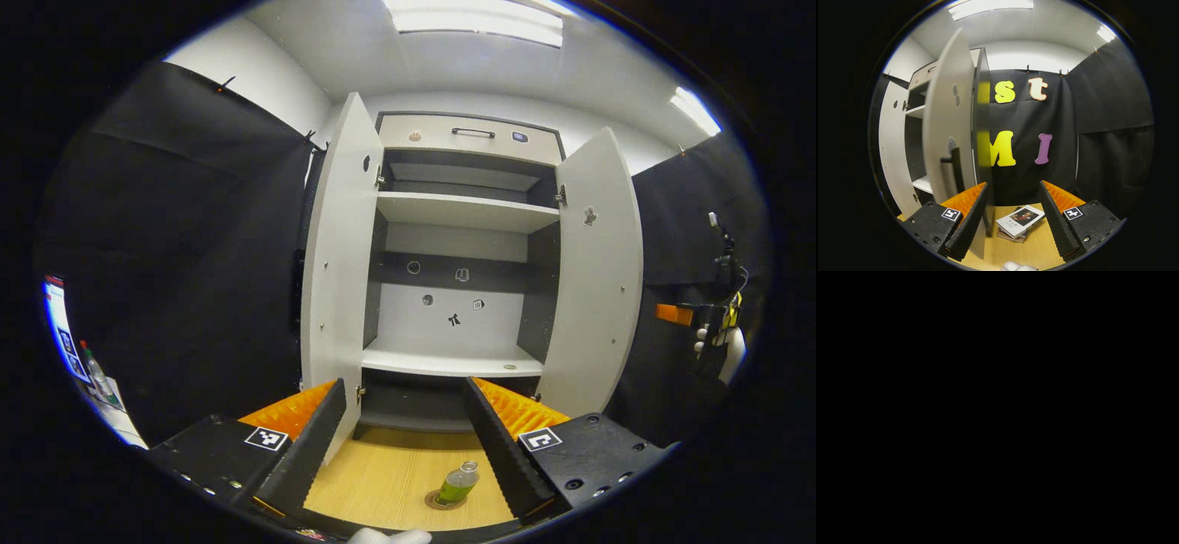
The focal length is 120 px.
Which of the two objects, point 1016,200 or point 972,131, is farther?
point 1016,200

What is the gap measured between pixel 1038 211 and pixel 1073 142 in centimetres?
80.0

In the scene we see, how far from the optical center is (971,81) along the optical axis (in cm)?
38.4

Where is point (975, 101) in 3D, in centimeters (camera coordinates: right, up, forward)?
(-8.6, 14.4, 39.5)

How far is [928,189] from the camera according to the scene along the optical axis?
1.465 ft

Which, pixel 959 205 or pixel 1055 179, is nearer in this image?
pixel 959 205

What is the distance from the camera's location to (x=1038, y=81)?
952 mm

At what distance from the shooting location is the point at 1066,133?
0.94 meters

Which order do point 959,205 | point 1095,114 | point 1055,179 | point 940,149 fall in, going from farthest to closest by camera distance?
point 1055,179
point 1095,114
point 940,149
point 959,205

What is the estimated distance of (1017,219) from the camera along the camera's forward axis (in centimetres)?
43.5

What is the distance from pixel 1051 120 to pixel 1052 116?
0.139 ft

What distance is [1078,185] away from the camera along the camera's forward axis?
2.741 ft

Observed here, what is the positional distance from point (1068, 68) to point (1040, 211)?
1.61 metres

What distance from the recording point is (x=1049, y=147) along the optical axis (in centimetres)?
94.1

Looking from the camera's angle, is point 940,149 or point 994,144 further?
point 994,144

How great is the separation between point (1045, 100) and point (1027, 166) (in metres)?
0.71

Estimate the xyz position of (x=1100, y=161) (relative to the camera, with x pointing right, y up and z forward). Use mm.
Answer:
(867, -236, 629)

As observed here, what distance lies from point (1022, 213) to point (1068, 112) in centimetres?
104.0

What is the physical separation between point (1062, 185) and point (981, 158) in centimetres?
97.7

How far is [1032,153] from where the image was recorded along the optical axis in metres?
0.94

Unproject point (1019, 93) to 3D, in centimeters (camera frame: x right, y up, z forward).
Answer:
(17.7, 43.0, 95.3)

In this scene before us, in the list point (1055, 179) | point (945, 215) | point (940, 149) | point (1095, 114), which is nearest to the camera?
point (945, 215)

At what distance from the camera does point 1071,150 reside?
92.7cm
